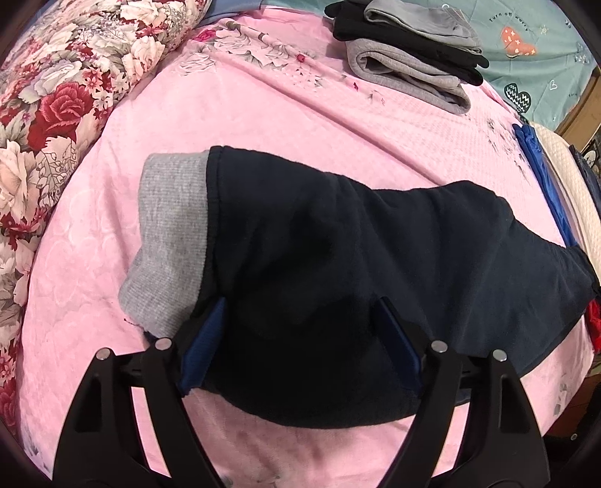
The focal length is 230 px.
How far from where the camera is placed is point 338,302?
10.4 cm

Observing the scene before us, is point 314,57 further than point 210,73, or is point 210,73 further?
point 314,57

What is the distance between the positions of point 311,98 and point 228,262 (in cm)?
21.0

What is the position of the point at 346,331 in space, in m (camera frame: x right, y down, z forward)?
(0.021, 0.043, 0.101)

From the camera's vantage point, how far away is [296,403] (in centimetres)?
9.1

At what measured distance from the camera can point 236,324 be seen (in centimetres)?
10.2

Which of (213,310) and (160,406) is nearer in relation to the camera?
(160,406)

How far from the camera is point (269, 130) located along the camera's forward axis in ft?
0.629

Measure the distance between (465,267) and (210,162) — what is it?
158 millimetres

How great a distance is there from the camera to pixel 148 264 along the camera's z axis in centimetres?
9.0

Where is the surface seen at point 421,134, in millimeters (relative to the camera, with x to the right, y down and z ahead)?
(149, -129, 236)

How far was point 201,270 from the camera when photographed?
9.7 cm

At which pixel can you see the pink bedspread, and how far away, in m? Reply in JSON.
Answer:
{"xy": [225, 101], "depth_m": 0.201}

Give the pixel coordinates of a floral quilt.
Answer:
[49, 105]

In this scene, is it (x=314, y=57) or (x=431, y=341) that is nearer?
(x=431, y=341)

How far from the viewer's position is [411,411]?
0.095 m

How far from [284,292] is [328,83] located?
0.266 m

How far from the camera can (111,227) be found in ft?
0.405

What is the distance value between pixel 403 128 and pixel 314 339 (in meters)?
0.249
